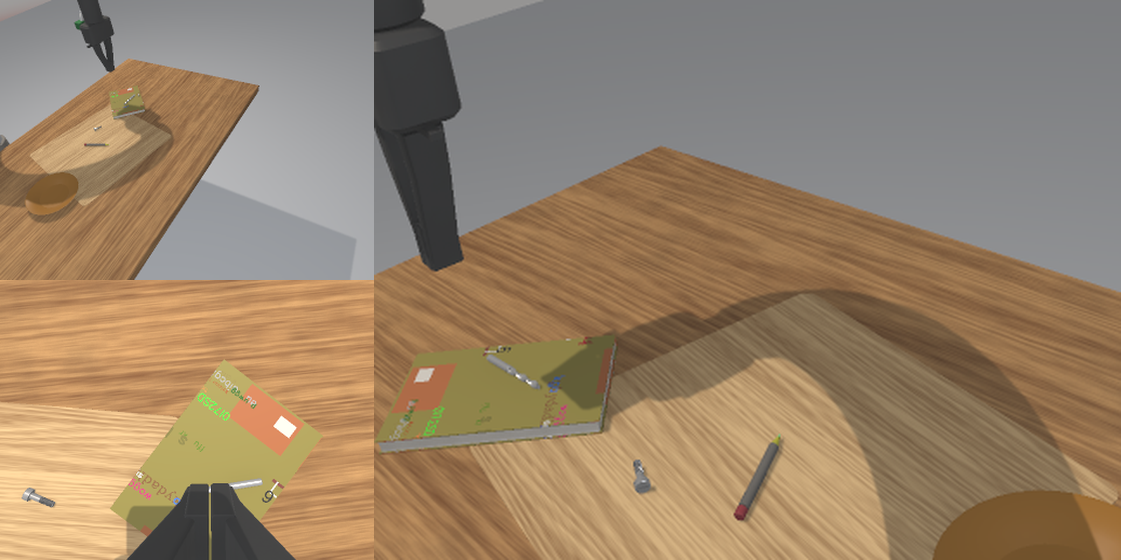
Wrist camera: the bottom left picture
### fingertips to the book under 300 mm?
Yes

